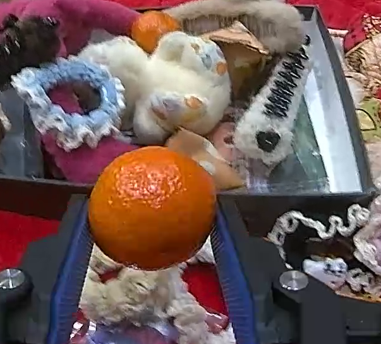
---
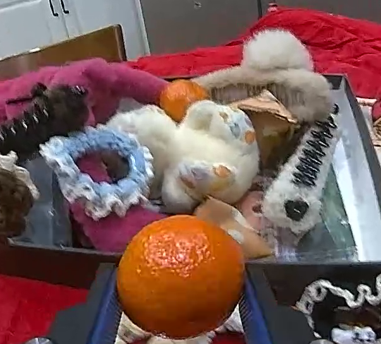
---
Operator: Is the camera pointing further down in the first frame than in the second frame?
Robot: yes
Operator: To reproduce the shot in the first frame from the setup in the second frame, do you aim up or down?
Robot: down
